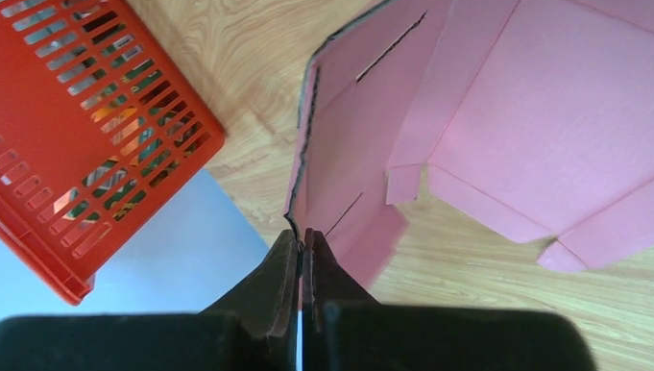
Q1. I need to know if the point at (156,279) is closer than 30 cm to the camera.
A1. No

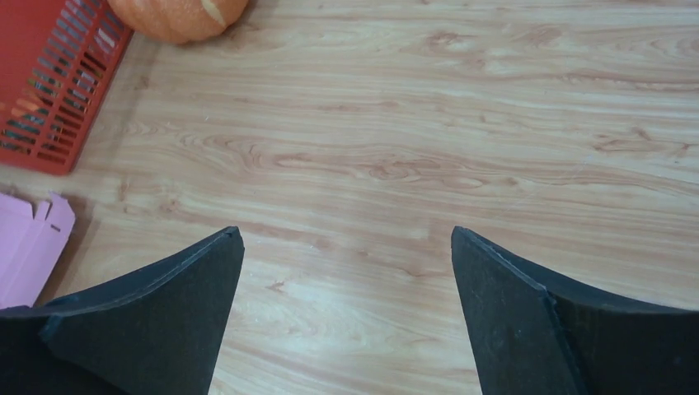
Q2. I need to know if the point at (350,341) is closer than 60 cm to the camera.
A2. Yes

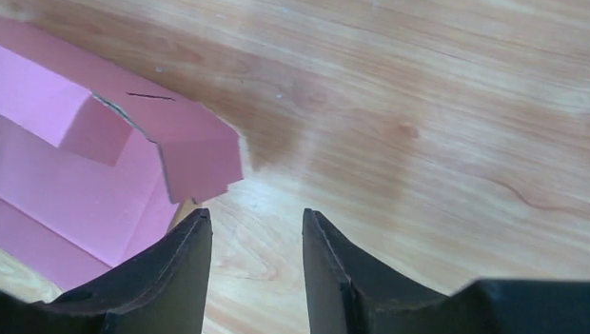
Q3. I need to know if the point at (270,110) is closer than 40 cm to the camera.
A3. Yes

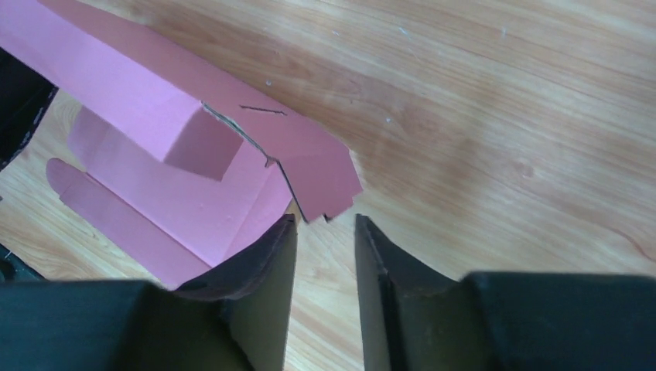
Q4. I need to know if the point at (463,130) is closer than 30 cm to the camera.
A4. Yes

